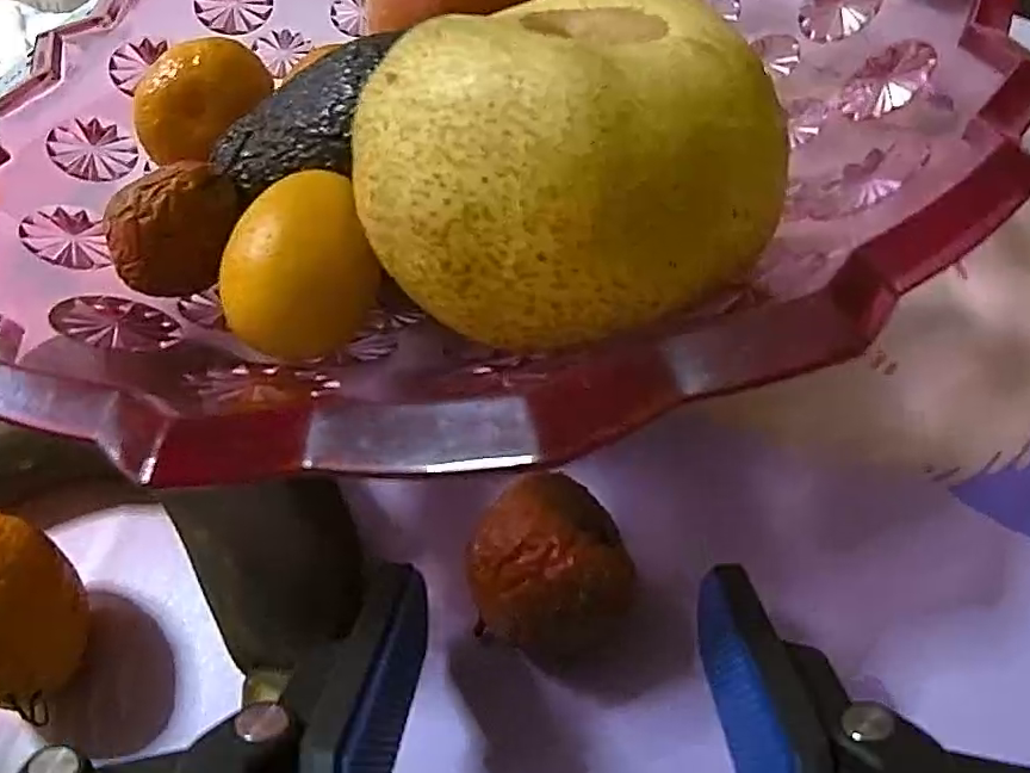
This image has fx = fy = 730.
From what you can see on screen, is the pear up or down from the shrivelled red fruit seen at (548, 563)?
Up

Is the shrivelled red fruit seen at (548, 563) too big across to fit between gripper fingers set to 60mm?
Nope

